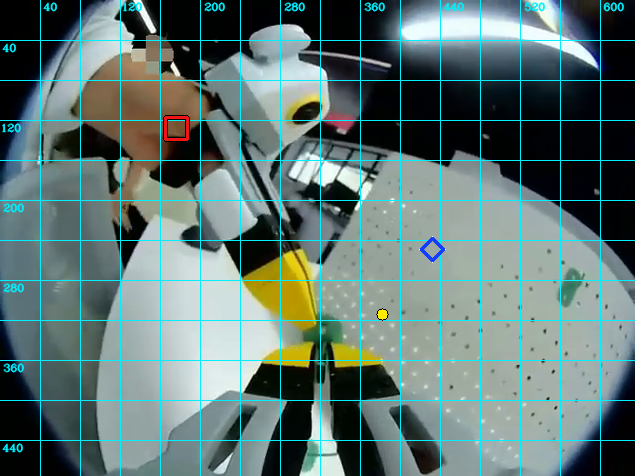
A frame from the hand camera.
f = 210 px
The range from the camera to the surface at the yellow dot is 12 inches.
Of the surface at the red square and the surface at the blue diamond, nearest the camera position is the surface at the red square.
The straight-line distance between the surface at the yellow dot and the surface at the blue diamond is 5 inches.
